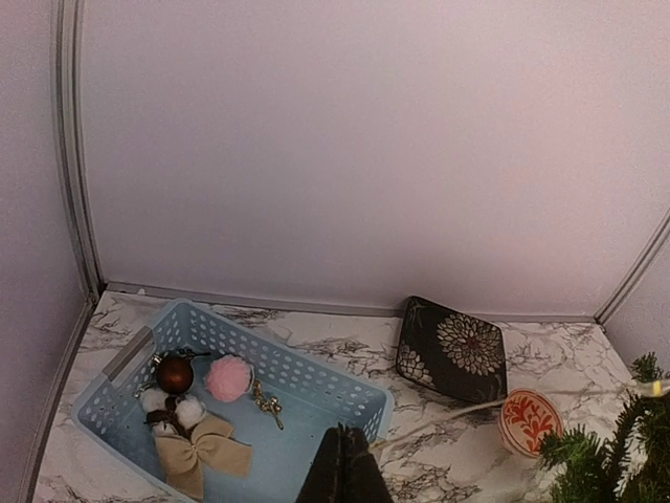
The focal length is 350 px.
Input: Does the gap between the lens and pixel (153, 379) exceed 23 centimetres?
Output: Yes
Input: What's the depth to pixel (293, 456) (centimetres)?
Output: 37 centimetres
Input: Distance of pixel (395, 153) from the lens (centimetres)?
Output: 46 centimetres
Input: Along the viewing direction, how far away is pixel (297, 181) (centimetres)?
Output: 47 centimetres
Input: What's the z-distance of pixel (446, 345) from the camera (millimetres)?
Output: 573 millimetres
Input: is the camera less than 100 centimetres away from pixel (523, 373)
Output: Yes
